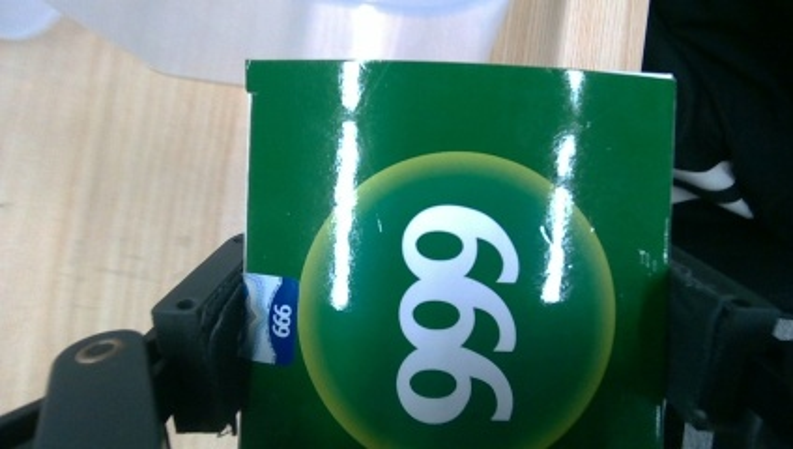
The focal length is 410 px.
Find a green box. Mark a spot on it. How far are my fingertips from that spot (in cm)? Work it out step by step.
Where the fingertips would meet: pixel (431, 251), depth ≈ 11.4 cm
Green box: pixel (461, 182), depth ≈ 7.1 cm
Ahead = object depth − fingertip depth = 7.1 − 11.4 = -4.3 cm
Right of the fingertips ≈ 0.2 cm
Down from the fingertips ≈ -1.5 cm
Straight-line distance = √(ahead² + right² + down²) = √((-4.3)² + 0.2² + (-1.5)²) = 4.6 cm
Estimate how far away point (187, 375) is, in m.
0.067
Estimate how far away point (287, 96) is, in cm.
7.2
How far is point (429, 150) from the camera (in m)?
0.071
